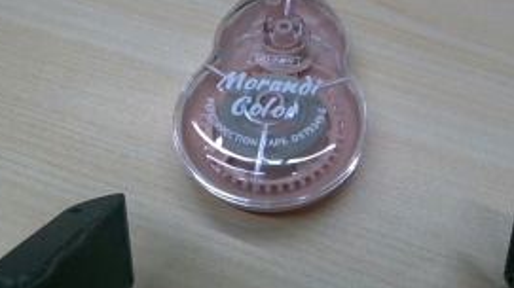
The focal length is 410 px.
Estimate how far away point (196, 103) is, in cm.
11.3
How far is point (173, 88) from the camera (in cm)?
13.1
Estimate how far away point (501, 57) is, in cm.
13.6
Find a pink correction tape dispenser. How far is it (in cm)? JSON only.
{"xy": [270, 116], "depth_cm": 10.6}
